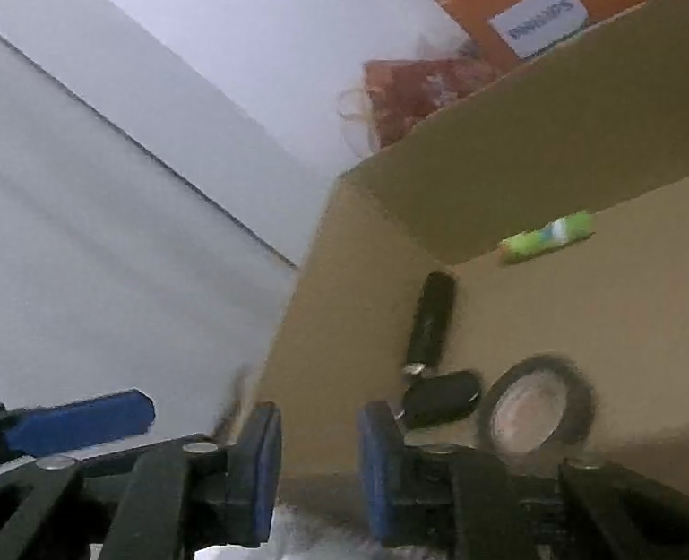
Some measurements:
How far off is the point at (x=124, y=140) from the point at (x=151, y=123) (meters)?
Around 0.107m, point to point.
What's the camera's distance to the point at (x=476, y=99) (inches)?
Looks like 13.7in.
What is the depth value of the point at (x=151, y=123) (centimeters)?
That's 118.6cm.
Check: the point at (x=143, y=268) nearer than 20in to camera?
no
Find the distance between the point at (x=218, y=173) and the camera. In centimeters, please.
Somewhere near 125.4cm.
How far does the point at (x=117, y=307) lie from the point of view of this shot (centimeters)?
123.2cm, roughly.
